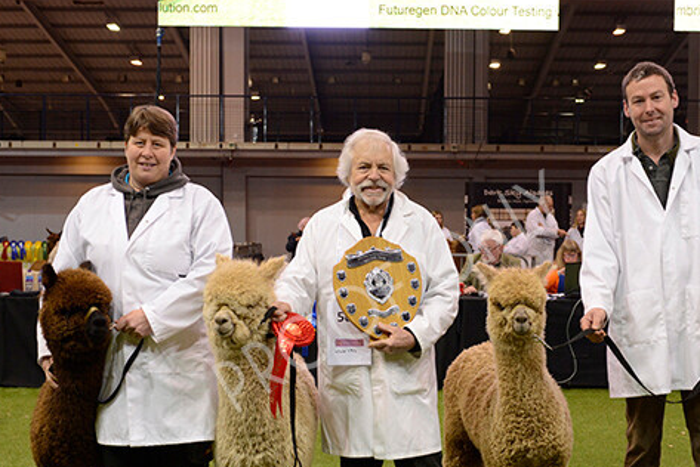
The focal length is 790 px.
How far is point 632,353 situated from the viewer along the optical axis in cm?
293

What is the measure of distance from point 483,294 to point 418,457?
15.9 ft

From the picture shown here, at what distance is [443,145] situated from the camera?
1626 cm

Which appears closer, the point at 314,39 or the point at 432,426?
the point at 432,426

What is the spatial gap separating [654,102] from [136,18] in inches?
733

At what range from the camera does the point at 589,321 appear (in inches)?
111

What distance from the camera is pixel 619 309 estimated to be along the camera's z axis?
3016 mm

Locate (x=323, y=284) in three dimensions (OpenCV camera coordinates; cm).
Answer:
(-10, 19, 298)

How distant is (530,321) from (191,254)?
1296 mm

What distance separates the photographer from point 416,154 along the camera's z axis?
1660 cm

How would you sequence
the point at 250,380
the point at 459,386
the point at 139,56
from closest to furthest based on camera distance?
the point at 250,380 < the point at 459,386 < the point at 139,56

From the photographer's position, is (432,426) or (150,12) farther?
(150,12)

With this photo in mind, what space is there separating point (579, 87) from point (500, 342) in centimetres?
2488

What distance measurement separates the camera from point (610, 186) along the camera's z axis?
3081 millimetres

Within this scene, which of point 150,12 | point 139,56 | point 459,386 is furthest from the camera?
point 139,56

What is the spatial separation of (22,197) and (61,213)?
911 millimetres

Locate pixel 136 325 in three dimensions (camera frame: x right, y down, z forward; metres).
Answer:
(-0.75, 0.33, 2.82)

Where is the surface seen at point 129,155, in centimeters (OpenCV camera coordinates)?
(-83, -29, 307)

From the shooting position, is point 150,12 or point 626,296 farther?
point 150,12

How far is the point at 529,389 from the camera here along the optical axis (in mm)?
2943

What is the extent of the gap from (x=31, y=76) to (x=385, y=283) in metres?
25.6

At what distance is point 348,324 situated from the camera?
2.89m

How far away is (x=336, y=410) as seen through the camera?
9.51ft
